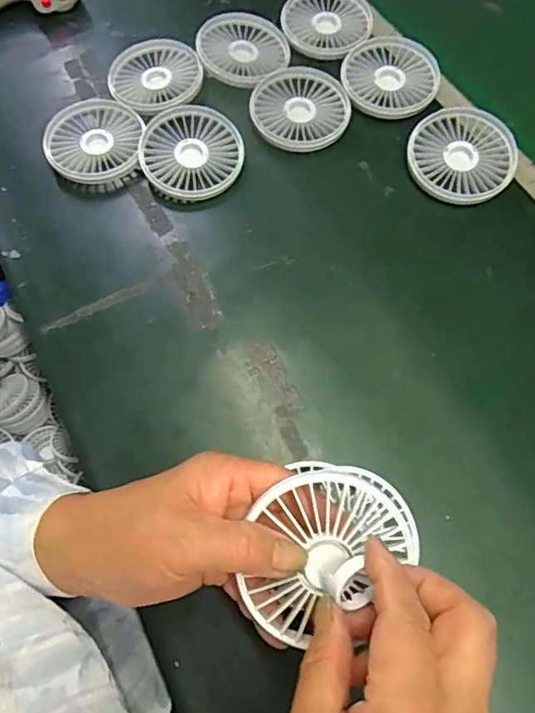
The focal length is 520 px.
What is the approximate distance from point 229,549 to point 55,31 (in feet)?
1.910

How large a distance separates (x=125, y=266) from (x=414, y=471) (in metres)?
0.272

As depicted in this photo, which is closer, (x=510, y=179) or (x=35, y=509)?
(x=35, y=509)

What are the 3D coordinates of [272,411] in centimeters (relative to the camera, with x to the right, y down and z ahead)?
(0.4, 4.0, 37.3)

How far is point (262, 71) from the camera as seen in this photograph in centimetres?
49.6

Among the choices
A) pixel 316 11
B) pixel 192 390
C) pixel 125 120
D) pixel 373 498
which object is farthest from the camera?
pixel 316 11

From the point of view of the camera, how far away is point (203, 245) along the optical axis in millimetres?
435

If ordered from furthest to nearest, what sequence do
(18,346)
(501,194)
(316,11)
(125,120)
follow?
(18,346) → (316,11) → (125,120) → (501,194)

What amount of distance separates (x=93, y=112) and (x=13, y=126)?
8.2 cm

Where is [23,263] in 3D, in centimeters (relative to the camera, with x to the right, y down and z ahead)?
(-20.1, -7.7, 42.9)

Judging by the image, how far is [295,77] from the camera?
19.29 inches

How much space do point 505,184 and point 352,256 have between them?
0.145 meters

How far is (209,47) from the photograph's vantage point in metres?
0.511

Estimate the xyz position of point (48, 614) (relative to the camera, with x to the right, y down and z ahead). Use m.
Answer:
(-0.112, 0.132, 0.264)

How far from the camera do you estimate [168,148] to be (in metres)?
0.466

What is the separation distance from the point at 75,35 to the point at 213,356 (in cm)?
41.2

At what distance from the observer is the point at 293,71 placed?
0.491 metres

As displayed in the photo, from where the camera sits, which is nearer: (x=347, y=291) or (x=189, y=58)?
(x=347, y=291)

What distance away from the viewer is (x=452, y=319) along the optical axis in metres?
0.393

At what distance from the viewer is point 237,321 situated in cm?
40.2

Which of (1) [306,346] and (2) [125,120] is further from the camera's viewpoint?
(2) [125,120]

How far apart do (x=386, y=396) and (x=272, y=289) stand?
122 millimetres

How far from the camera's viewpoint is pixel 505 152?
0.444 metres
